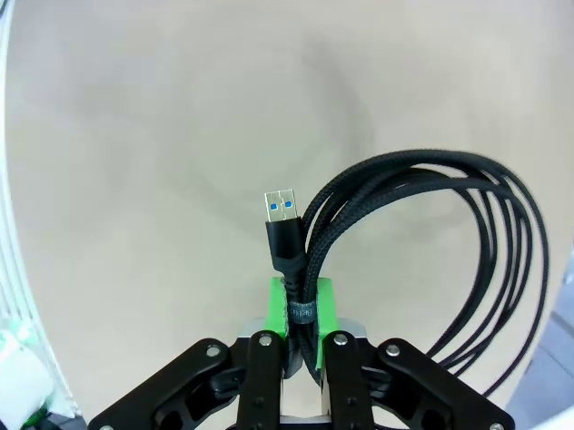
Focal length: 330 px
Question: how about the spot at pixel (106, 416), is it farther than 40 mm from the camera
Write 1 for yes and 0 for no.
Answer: 1

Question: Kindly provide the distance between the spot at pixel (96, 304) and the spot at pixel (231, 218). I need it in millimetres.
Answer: That's roughly 155 mm.

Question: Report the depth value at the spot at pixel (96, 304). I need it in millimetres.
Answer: The spot at pixel (96, 304) sits about 256 mm away.

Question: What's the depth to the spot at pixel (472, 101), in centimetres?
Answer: It's about 22.8 cm away.

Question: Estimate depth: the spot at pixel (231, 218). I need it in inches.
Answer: It's 9.6 in away.

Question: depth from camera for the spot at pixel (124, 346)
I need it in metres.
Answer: Its depth is about 0.270 m.

